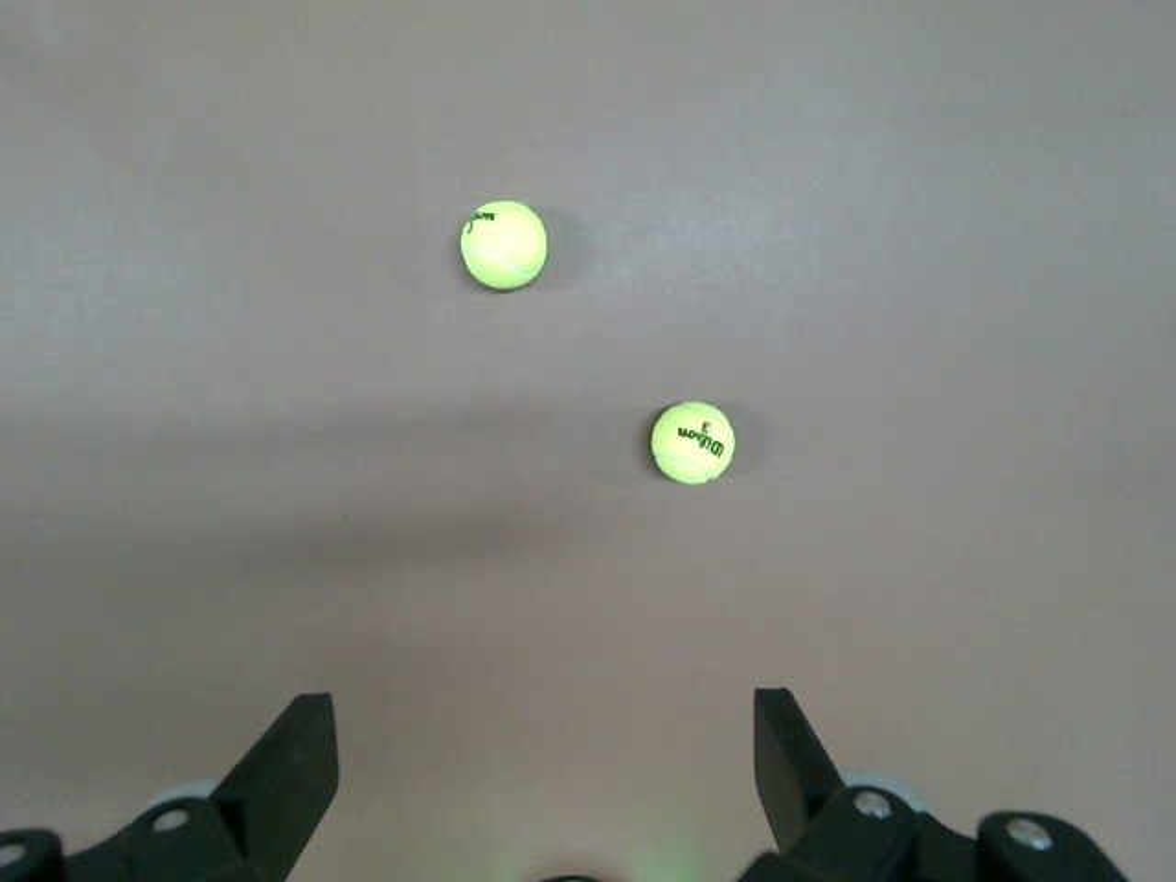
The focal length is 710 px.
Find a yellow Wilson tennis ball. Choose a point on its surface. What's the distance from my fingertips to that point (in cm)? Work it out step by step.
Where the fingertips would meet: pixel (545, 702), depth ≈ 16.4 cm
Yellow Wilson tennis ball: pixel (504, 237), depth ≈ 53.8 cm
Ahead = object depth - fingertip depth = 53.8 - 16.4 = 37.4 cm
Right of the fingertips ≈ -5.6 cm
Down from the fingertips ≈ -21.6 cm
Total distance = √(ahead² + right² + down²) = √(37.4² + (-5.6)² + (-21.6)²) = 43.6 cm
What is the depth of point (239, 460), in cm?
62.8
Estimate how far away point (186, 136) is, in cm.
57.9
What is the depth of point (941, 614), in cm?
66.4
